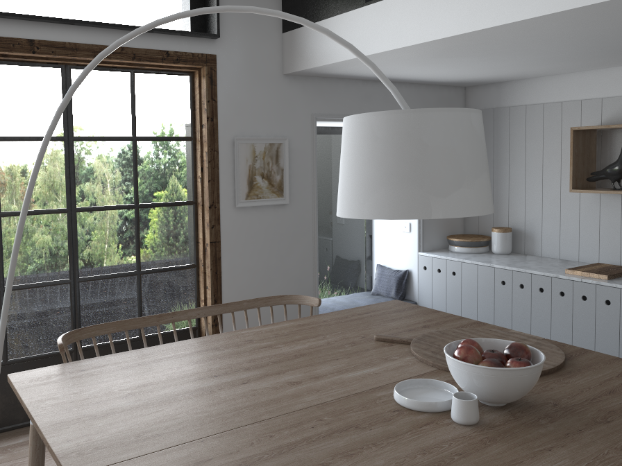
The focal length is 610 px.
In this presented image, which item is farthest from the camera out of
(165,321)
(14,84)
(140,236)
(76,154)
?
(140,236)

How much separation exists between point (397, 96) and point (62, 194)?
2529mm

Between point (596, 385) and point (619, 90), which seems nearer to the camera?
point (596, 385)

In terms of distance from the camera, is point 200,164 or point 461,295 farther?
point 461,295

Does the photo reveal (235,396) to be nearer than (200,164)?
Yes

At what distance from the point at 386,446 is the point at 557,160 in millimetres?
3591

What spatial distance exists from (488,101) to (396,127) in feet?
12.8

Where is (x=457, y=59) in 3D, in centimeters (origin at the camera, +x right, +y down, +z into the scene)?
(91, -108, 381)

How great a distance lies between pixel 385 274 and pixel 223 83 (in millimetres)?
2326

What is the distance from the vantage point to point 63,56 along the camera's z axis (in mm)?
3394

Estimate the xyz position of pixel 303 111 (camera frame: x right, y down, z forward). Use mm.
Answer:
(-60, -882, 4400)

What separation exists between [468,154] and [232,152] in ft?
8.70

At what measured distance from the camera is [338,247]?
547 centimetres

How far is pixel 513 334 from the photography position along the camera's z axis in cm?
277

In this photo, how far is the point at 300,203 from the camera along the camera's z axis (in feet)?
14.6

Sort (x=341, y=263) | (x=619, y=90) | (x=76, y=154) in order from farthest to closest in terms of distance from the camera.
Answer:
1. (x=341, y=263)
2. (x=619, y=90)
3. (x=76, y=154)

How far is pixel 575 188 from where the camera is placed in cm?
437

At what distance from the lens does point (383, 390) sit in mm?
2176

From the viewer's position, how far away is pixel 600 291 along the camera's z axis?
3.97m

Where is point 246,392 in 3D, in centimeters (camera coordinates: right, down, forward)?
(-22, 55, 216)

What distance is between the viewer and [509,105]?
5.04 meters

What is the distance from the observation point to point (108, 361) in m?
2.49

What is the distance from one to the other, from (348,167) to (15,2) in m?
2.65
